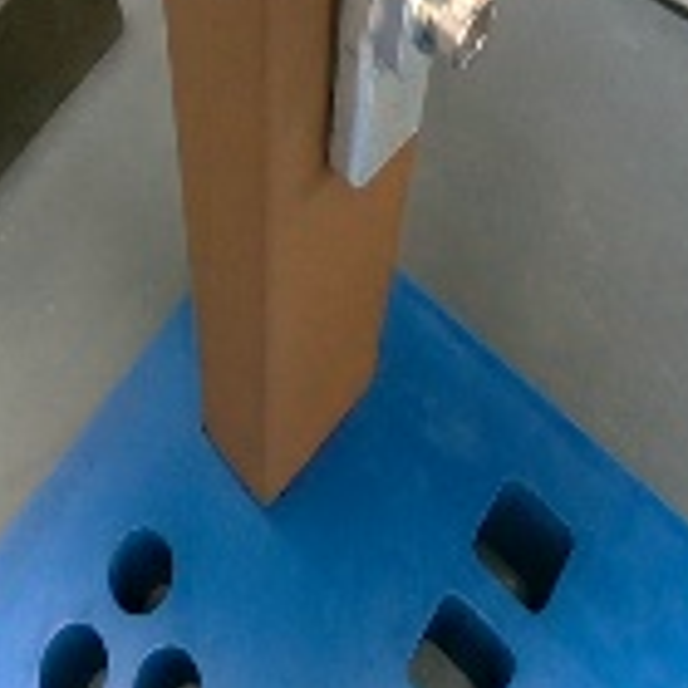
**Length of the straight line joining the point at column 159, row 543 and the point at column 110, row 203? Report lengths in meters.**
0.135 m.

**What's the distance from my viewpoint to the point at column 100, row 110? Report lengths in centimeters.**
33.8 cm.

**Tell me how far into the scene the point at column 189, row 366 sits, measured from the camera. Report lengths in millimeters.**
244 mm.

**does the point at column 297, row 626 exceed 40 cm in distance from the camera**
No.

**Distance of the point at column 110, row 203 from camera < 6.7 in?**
No.

